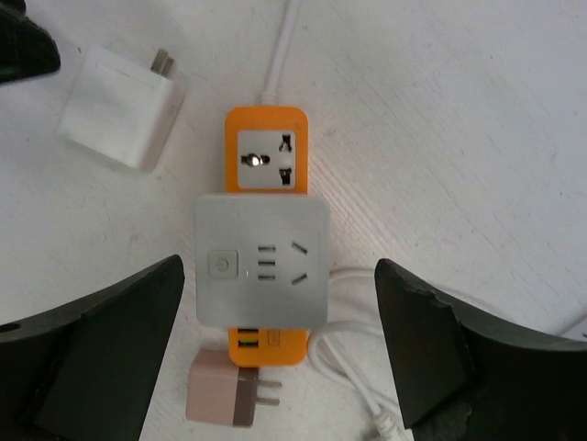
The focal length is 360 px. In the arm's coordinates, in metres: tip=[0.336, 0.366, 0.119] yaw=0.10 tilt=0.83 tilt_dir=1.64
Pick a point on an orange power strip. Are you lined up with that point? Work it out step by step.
Orange power strip: at (266, 156)
Where the gripper would land, going straight down: (278, 263)
Offset right in the image ≈ -0.009 m
Offset up in the image ≈ 0.053 m
Image right, in the arm's axes = (cos(yaw), sin(yaw)) = (cos(0.10), sin(0.10)) = (0.995, 0.100)
Image up, in the arm's axes = (-sin(yaw), cos(yaw)) = (-0.100, 0.995)
Move = offset right * image right + offset up * image up = -0.009 * (0.995, 0.100) + 0.053 * (-0.100, 0.995) = (-0.014, 0.052) m
Target = tip + move = (0.336, 0.366) + (-0.014, 0.052) = (0.322, 0.418) m
Length of the move = sqrt((-0.014)^2 + 0.052^2) = 0.054 m
Lined up (within 0.02 m)? 0.054 >= 0.02, so no
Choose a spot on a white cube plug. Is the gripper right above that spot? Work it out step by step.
White cube plug: at (261, 259)
Where the gripper would land, going straight down: (278, 263)
Offset right in the image ≈ -0.008 m
Offset up in the image ≈ 0.002 m
Image right, in the arm's axes = (cos(yaw), sin(yaw)) = (cos(0.10), sin(0.10)) = (0.995, 0.100)
Image up, in the arm's axes = (-sin(yaw), cos(yaw)) = (-0.100, 0.995)
Move = offset right * image right + offset up * image up = -0.008 * (0.995, 0.100) + 0.002 * (-0.100, 0.995) = (-0.008, 0.001) m
Target = tip + move = (0.336, 0.366) + (-0.008, 0.001) = (0.328, 0.367) m
Length of the move = sqrt((-0.008)^2 + 0.001^2) = 0.008 m
Lined up (within 0.02 m)? 0.008 < 0.02, so yes
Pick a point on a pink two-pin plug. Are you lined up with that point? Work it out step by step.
Pink two-pin plug: at (220, 397)
Where the gripper would land, going straight down: (278, 263)
Offset right in the image ≈ -0.038 m
Offset up in the image ≈ -0.099 m
Image right, in the arm's axes = (cos(yaw), sin(yaw)) = (cos(0.10), sin(0.10)) = (0.995, 0.100)
Image up, in the arm's axes = (-sin(yaw), cos(yaw)) = (-0.100, 0.995)
Move = offset right * image right + offset up * image up = -0.038 * (0.995, 0.100) + (-0.099) * (-0.100, 0.995) = (-0.028, -0.102) m
Target = tip + move = (0.336, 0.366) + (-0.028, -0.102) = (0.308, 0.264) m
Length of the move = sqrt((-0.028)^2 + (-0.102)^2) = 0.106 m
Lined up (within 0.02 m)? 0.106 >= 0.02, so no
